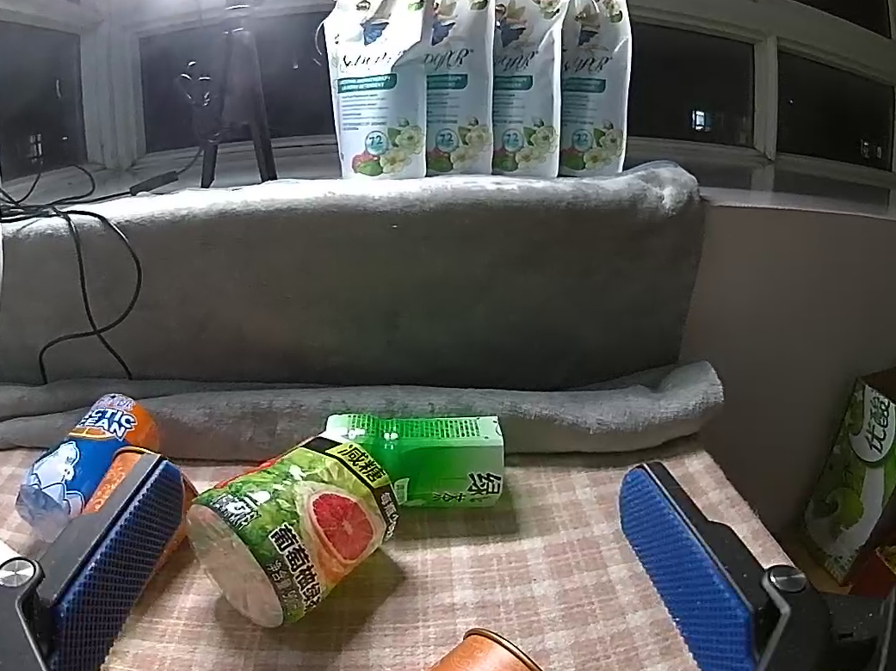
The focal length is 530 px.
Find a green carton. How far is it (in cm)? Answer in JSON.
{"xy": [428, 466], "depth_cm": 31.9}
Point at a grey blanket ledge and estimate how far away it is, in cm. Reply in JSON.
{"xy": [308, 285], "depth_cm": 39.7}
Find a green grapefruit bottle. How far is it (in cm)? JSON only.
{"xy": [291, 542], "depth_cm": 23.1}
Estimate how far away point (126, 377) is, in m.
0.423
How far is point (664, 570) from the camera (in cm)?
8.4
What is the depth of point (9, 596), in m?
0.057
